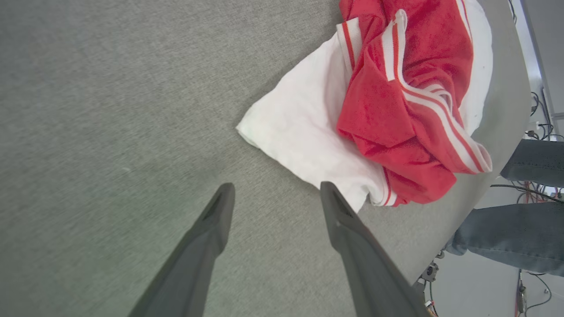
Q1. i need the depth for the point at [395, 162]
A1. 6.4 inches

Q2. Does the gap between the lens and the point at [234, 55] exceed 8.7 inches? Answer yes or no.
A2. No

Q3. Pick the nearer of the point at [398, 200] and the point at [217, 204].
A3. The point at [217, 204]

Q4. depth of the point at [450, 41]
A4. 6.8 inches

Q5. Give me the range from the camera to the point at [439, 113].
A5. 5.8 inches

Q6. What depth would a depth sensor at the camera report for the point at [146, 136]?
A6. 5.5 inches

